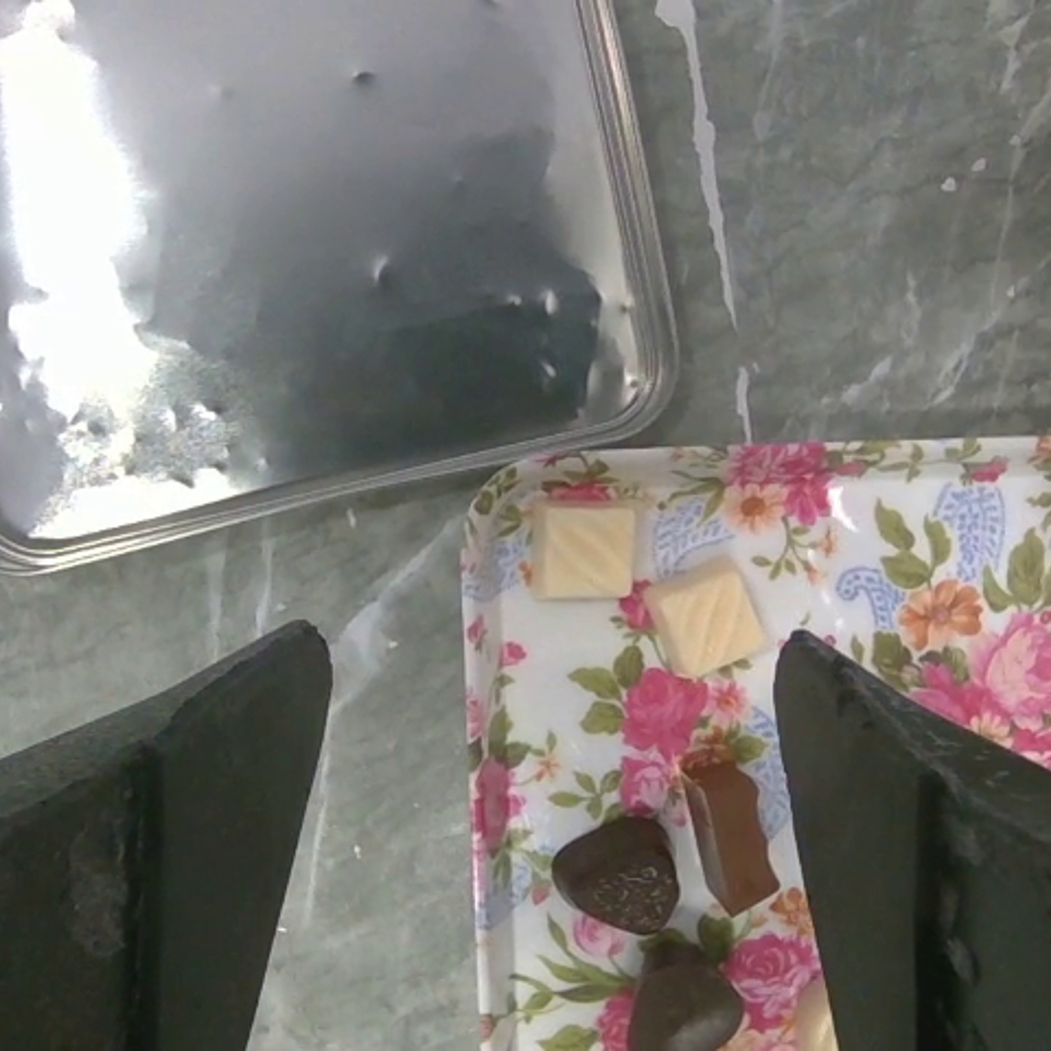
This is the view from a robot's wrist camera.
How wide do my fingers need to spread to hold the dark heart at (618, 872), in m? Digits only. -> 0.032
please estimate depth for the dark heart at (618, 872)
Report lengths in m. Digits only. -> 0.248
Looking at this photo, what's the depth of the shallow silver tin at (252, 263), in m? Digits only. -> 0.240
